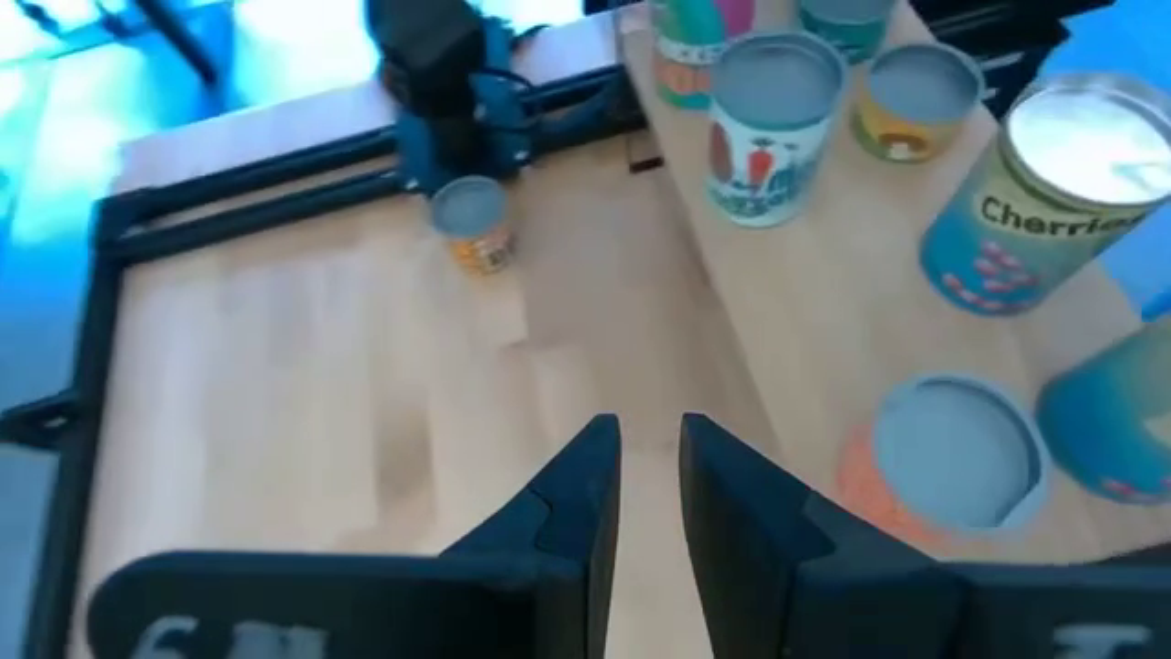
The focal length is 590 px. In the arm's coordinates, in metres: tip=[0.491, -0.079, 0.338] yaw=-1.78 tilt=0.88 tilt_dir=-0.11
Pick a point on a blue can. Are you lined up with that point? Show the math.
Blue can: pixel (1067, 182)
Going straight down, the gripper lands at: (664, 615)
Gap right in the image ≈ 0.167 m
Gap up in the image ≈ 0.128 m
Image right, in the arm's axes = (cos(yaw), sin(yaw)) = (cos(-1.78), sin(-1.78)) = (-0.208, -0.978)
Image up, in the arm's axes = (-sin(yaw), cos(yaw)) = (0.978, -0.208)
Move = gap right * image right + gap up * image up = 0.167 * (-0.208, -0.978) + 0.128 * (0.978, -0.208) = (0.090, -0.190) m
Target = tip + move = (0.491, -0.079) + (0.090, -0.190) = (0.581, -0.269) m
Length of the move = sqrt(0.090^2 + (-0.190)^2) = 0.210 m
Lined up (within 0.02 m)? 0.210 >= 0.02, so no
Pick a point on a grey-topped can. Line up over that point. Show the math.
Grey-topped can: pixel (778, 72)
Going straight down, the gripper lands at: (664, 615)
Gap right in the image ≈ 0.073 m
Gap up in the image ≈ 0.221 m
Image right, in the arm's axes = (cos(yaw), sin(yaw)) = (cos(-1.78), sin(-1.78)) = (-0.208, -0.978)
Image up, in the arm's axes = (-sin(yaw), cos(yaw)) = (0.978, -0.208)
Move = gap right * image right + gap up * image up = 0.073 * (-0.208, -0.978) + 0.221 * (0.978, -0.208) = (0.201, -0.117) m
Target = tip + move = (0.491, -0.079) + (0.201, -0.117) = (0.692, -0.196) m
Length of the move = sqrt(0.201^2 + (-0.117)^2) = 0.233 m
Already lined up (within 0.02 m)? 0.233 >= 0.02, so no
